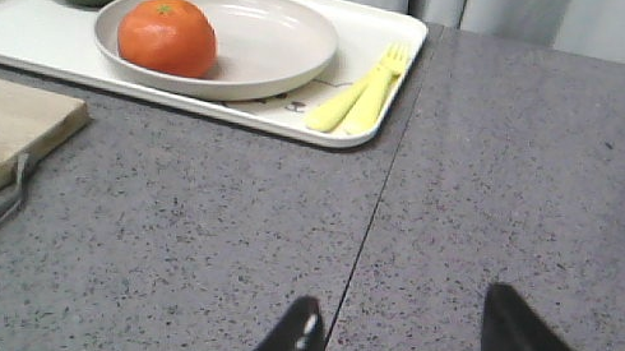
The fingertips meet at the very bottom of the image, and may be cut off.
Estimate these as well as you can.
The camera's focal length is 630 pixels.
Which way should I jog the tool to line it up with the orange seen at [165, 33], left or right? Left.
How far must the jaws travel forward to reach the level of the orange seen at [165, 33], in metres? ~0.366 metres.
